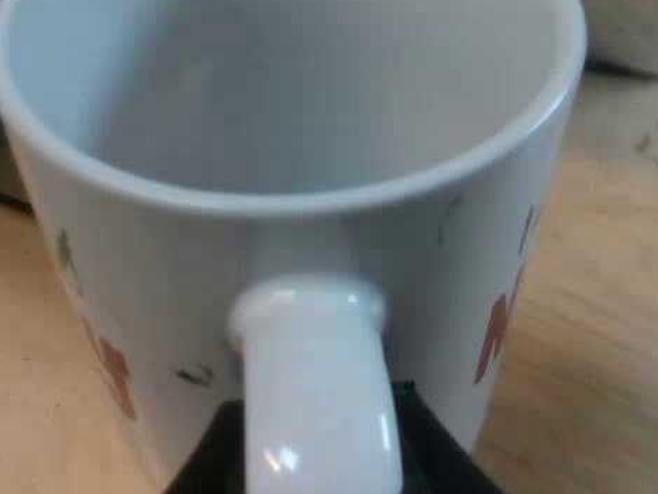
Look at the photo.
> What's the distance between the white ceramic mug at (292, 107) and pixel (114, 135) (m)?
Roughly 0.037 metres.
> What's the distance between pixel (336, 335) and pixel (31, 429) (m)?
Roughly 0.232 metres.
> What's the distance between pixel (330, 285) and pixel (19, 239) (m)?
Roughly 0.278 metres.
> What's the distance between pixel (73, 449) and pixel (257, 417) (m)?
Roughly 0.224 metres.
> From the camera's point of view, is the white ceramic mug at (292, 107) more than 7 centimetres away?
yes
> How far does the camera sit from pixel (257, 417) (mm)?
90 millimetres.
